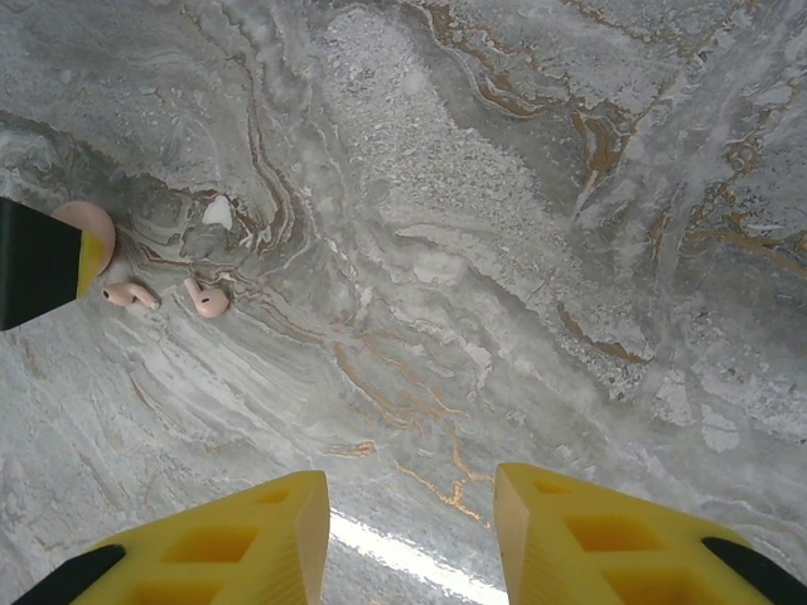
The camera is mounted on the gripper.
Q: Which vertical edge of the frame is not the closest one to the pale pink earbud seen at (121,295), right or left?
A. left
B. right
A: B
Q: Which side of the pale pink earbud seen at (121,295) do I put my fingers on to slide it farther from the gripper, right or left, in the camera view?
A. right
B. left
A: A
